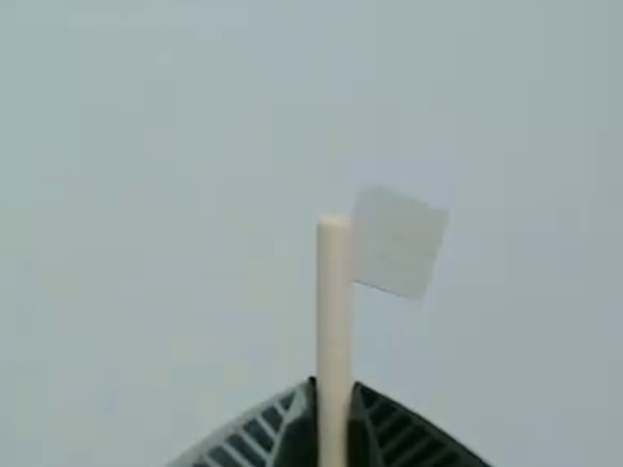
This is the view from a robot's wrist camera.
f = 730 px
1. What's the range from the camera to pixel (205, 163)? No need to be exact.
About 37 cm
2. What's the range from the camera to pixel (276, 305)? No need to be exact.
About 38 cm
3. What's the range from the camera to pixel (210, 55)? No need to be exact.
About 37 cm
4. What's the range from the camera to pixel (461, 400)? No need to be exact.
About 41 cm
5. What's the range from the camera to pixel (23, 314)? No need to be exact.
About 35 cm
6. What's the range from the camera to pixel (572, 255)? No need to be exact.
About 42 cm
